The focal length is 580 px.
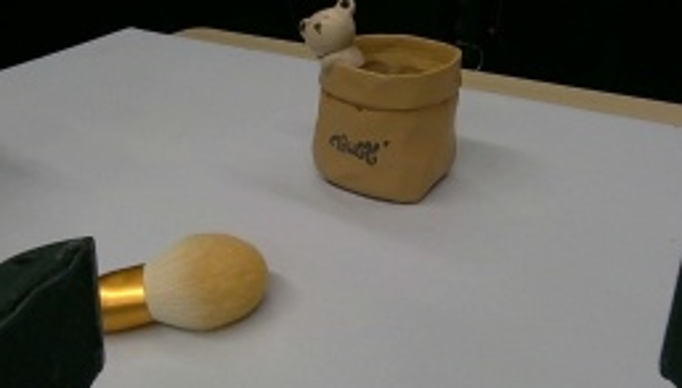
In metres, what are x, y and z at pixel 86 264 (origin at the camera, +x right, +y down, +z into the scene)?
(-0.036, 0.010, 0.081)

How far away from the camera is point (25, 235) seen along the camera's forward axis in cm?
32.7

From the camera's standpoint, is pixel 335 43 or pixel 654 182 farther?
pixel 654 182

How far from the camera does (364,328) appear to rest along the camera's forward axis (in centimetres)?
24.7

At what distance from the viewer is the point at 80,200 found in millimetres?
357

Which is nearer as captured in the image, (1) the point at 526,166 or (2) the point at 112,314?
(2) the point at 112,314

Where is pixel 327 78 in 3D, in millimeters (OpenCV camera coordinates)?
(-7, -63, 318)

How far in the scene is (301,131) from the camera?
1.384 feet

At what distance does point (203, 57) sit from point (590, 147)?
0.386 m

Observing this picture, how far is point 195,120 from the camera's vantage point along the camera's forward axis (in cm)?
45.4

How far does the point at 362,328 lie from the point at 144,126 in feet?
0.929

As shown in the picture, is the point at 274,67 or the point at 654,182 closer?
the point at 654,182

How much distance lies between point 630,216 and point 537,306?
93mm

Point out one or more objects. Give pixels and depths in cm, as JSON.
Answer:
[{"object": "tan pot", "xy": [386, 120], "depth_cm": 30.6}]

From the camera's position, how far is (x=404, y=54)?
0.351 m

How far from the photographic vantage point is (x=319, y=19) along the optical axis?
0.306m

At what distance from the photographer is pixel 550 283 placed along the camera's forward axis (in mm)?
265

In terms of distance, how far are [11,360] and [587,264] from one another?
10.32 inches
